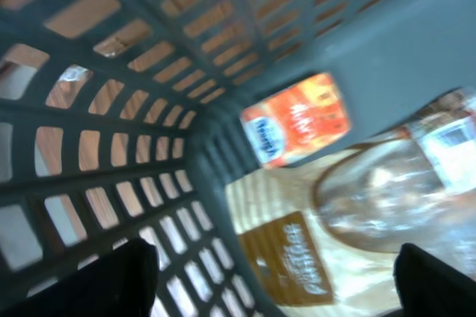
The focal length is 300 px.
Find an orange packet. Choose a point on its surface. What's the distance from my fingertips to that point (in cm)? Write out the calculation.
Where the fingertips would meet: at (270, 258), depth ≈ 9.5 cm
Orange packet: at (297, 122), depth ≈ 24.8 cm
Forward = object depth − fingertip depth = 24.8 − 9.5 = 15.3 cm
Right of the fingertips ≈ 2.1 cm
Down from the fingertips ≈ -5.9 cm
Total distance = √(forward² + right² + down²) = √(15.3² + 2.1² + (-5.9)²) = 16.5 cm
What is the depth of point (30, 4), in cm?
9.6
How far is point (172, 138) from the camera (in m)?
0.235
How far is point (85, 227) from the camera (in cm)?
14.5
